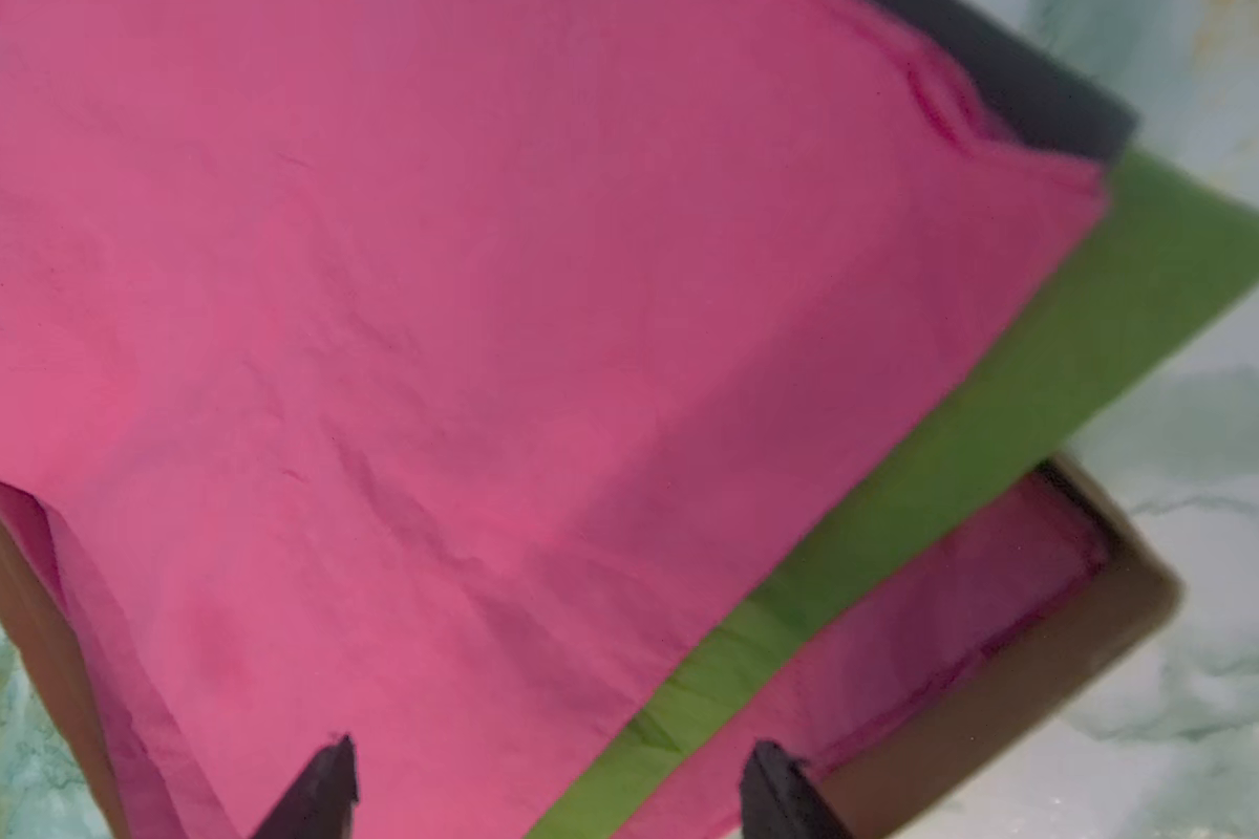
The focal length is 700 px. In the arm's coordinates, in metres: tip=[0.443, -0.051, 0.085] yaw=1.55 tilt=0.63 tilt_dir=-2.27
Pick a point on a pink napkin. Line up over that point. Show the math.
Pink napkin: pixel (483, 238)
Spot straight below the gripper: (612, 688)
Offset right in the image ≈ -0.018 m
Offset up in the image ≈ 0.070 m
Image right, in the arm's axes = (cos(yaw), sin(yaw)) = (cos(1.55), sin(1.55)) = (0.021, 1.000)
Image up, in the arm's axes = (-sin(yaw), cos(yaw)) = (-1.000, 0.021)
Move = offset right × image right + offset up × image up = -0.018 × (0.021, 1.000) + 0.070 × (-1.000, 0.021) = (-0.070, -0.017) m
Target = tip + move = (0.443, -0.051) + (-0.070, -0.017) = (0.373, -0.068) m
Length of the move = √((-0.070)² + (-0.017)²) = 0.072 m
Lined up before moving (within 0.02 m)? 0.072 ≥ 0.02, so no
